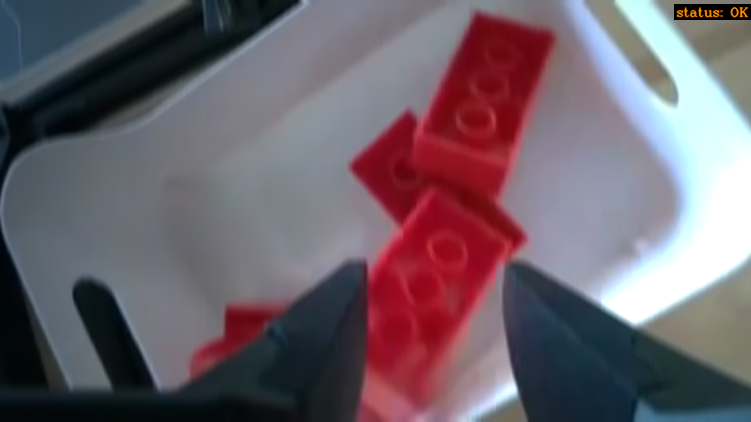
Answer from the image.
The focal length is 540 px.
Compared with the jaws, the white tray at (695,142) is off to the right.
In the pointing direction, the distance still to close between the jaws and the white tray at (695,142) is 46 mm.
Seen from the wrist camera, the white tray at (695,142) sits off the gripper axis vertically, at 19 mm up.
